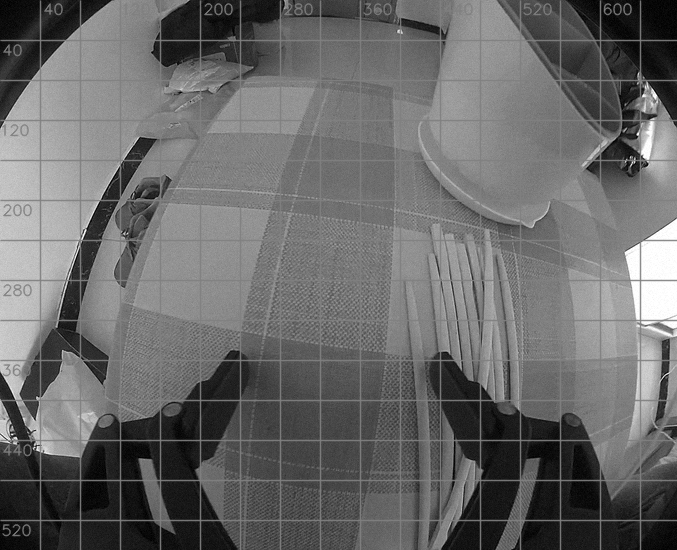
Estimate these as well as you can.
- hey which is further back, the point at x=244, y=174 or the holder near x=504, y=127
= point at x=244, y=174
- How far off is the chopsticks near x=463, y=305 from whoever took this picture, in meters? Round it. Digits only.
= 0.13
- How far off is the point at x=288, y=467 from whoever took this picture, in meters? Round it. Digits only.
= 0.10
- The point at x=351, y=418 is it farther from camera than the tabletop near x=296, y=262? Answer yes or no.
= No
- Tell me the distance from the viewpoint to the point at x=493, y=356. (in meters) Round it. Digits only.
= 0.12
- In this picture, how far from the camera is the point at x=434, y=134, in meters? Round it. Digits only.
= 0.14
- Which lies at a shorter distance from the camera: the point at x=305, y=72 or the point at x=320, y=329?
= point at x=320, y=329
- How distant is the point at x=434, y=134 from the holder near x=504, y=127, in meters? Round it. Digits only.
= 0.06
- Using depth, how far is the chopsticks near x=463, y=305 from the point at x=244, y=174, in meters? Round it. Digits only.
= 0.15
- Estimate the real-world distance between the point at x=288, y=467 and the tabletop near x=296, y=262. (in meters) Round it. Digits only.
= 0.10
